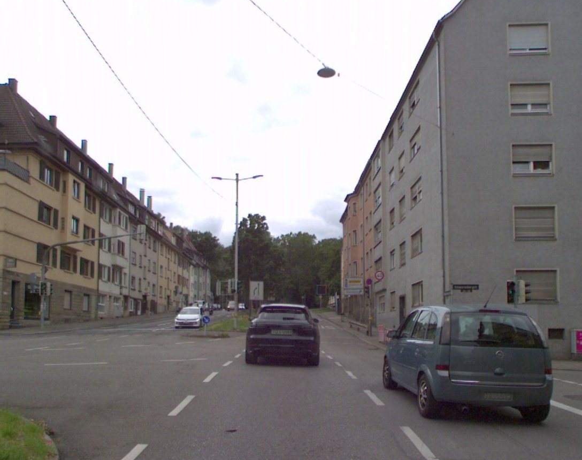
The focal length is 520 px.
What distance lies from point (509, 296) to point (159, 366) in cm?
1348

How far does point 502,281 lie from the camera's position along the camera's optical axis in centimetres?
2215

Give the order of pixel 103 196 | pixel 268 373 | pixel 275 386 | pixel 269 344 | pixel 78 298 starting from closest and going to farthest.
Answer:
pixel 275 386, pixel 268 373, pixel 269 344, pixel 78 298, pixel 103 196

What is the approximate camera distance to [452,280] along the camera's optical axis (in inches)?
875

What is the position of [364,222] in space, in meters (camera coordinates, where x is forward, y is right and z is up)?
(47.04, 6.39, 0.52)

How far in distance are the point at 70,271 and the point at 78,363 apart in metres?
32.8

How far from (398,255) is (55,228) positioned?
2626 centimetres

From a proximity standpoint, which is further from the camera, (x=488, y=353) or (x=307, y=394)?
(x=307, y=394)

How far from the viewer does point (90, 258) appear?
46.8m

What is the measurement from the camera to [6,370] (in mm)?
10475

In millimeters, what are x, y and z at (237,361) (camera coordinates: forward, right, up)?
(13791, -1491, -3556)

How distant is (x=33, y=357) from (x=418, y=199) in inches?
820

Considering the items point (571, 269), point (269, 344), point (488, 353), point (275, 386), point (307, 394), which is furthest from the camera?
point (571, 269)

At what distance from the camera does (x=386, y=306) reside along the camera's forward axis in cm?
3606

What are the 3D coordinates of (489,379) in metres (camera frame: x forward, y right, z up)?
(6.02, 2.32, -1.75)

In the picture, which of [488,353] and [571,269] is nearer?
[488,353]

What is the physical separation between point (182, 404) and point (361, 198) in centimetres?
4370

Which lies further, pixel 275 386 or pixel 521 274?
pixel 521 274

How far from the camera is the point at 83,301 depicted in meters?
44.6

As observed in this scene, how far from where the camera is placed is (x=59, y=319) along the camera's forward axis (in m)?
39.7

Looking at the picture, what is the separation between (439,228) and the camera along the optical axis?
78.9 feet

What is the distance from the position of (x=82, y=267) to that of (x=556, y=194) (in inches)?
1462

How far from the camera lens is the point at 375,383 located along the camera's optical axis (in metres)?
10.1
